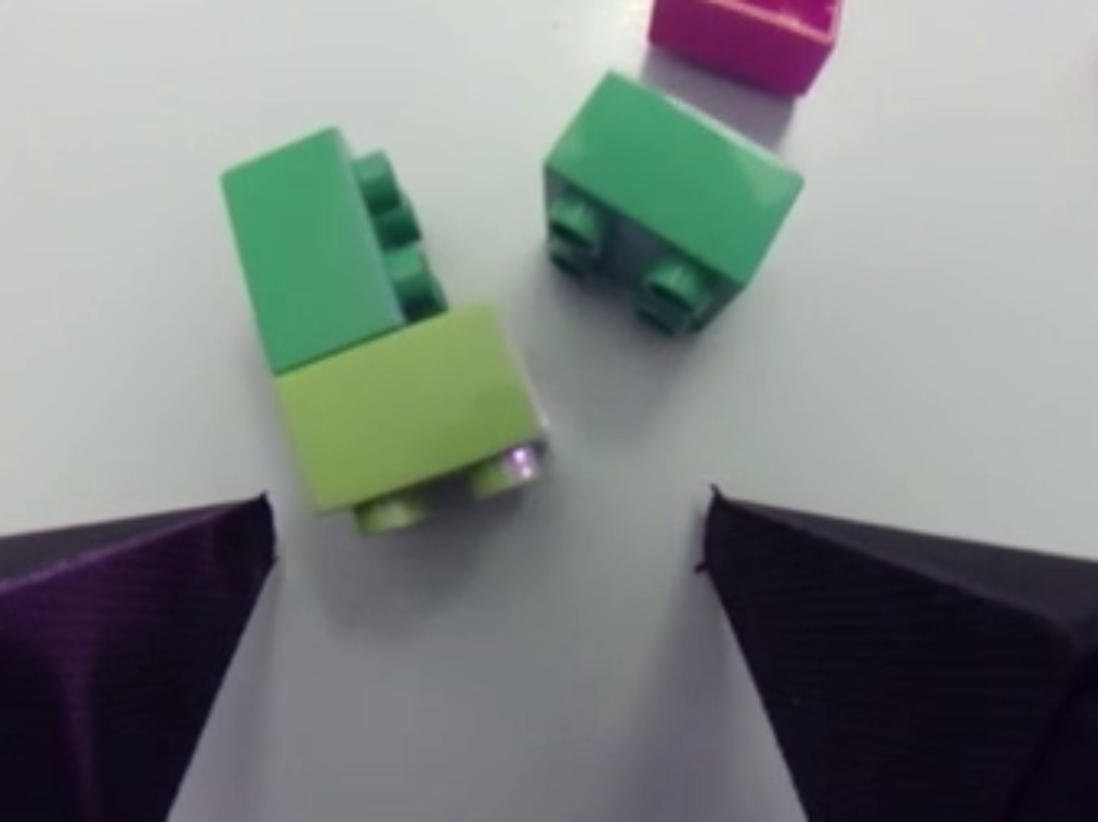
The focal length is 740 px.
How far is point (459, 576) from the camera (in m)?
0.116
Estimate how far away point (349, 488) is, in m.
0.089
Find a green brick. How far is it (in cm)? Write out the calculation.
Location: (674, 193)
Edges: (553, 147), (759, 265)
Apparent size = √((759 - 553)² + (265 - 147)²) = 237 px
Real size ≈ 3.1 cm
Distance = focal length · real size / apparent size = 740 · 3.1 / 237 = 9.7 cm
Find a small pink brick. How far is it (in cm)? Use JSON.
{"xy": [748, 8], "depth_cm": 10.7}
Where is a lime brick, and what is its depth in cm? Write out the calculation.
Location: (407, 414)
Edges: (301, 466), (523, 382)
Apparent size = √((523 - 301)² + (466 - 382)²) = 237 px
Real size ≈ 3.0 cm
Distance = focal length · real size / apparent size = 740 · 3.0 / 237 = 9.4 cm
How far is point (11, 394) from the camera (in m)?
0.130
